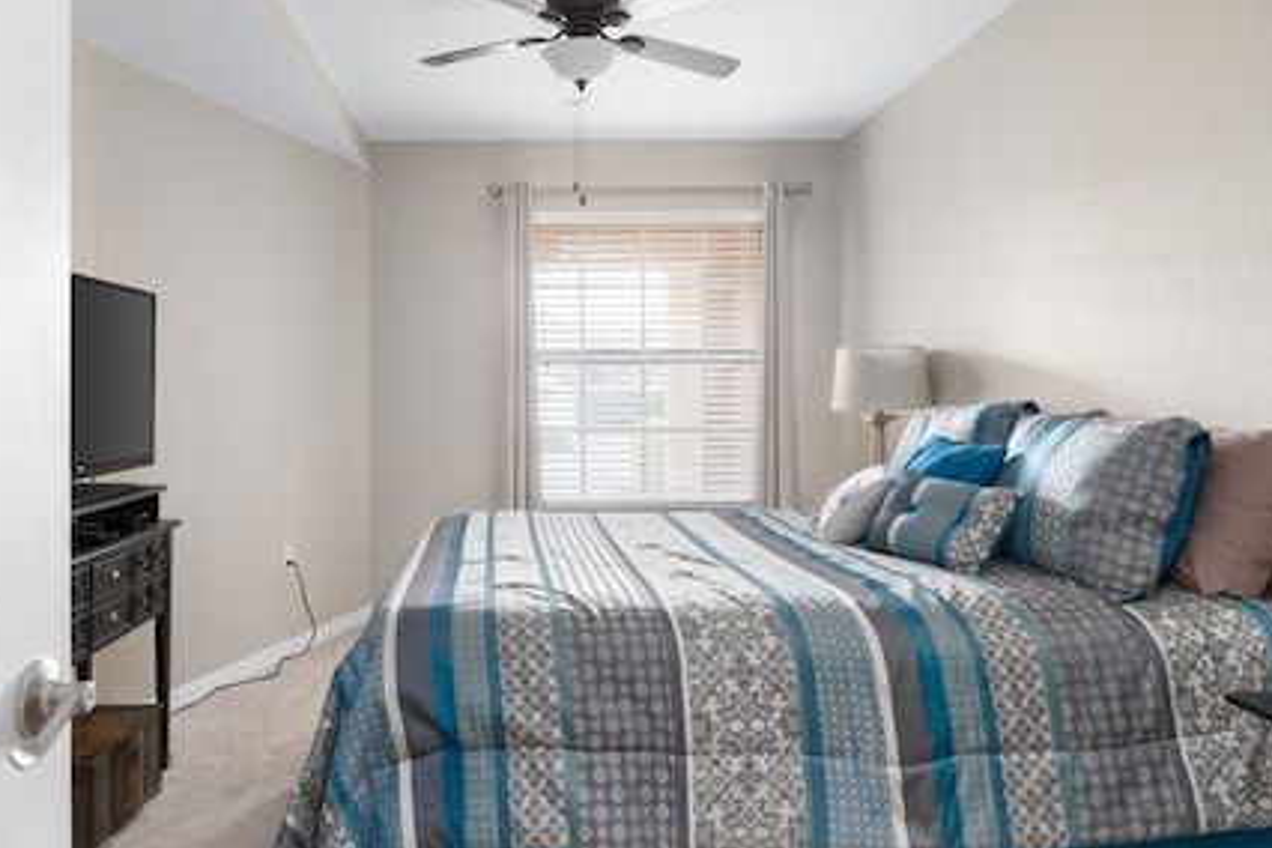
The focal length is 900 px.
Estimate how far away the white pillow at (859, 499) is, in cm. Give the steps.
Opposite edges: (879, 464), (838, 544)
Real size ≈ 27.7 cm
Apparent size = √((879 - 838)² + (544 - 464)²) = 90 px
Distance from the camera = focal length × real size / apparent size = 900 × 27.7 / 90 = 277.0 cm
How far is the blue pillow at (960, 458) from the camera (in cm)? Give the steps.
Opposite edges: (909, 455), (1003, 468)
Real size ≈ 28.0 cm
Apparent size = √((1003 - 909)² + (468 - 455)²) = 95 px
Distance from the camera = focal length × real size / apparent size = 900 × 28.0 / 95 = 265.3 cm
